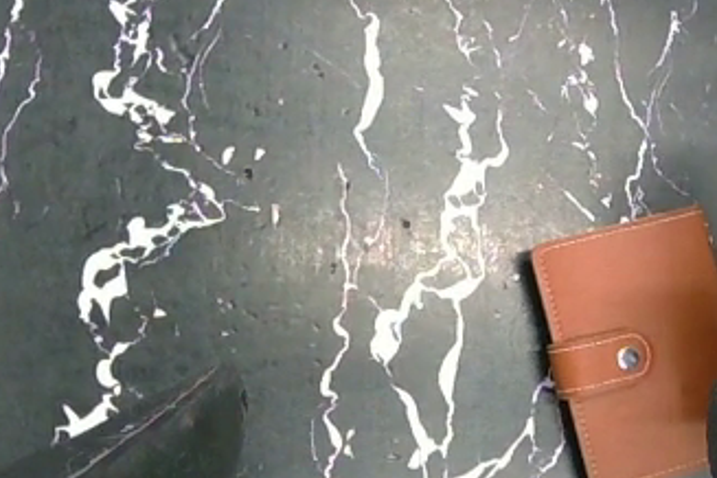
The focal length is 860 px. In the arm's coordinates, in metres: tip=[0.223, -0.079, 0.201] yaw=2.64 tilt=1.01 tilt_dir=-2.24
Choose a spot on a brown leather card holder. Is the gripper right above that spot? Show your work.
Brown leather card holder: pixel (636, 308)
Going straight down, the gripper lands at: (354, 383)
Gap right in the image ~ 0.110 m
Gap up in the image ~ 0.031 m
Image right, in the arm's axes = (cos(yaw), sin(yaw)) = (cos(2.64), sin(2.64)) = (-0.877, 0.481)
Image up, in the arm's axes = (-sin(yaw), cos(yaw)) = (-0.481, -0.877)
Move = gap right * image right + gap up * image up = 0.110 * (-0.877, 0.481) + 0.031 * (-0.481, -0.877) = (-0.111, 0.026) m
New position = tip + move = (0.223, -0.079) + (-0.111, 0.026) = (0.112, -0.053) m
Length of the move = sqrt((-0.111)**2 + 0.026**2) = 0.114 m
Lined up (within 0.02 m)? 0.114 >= 0.02, so no
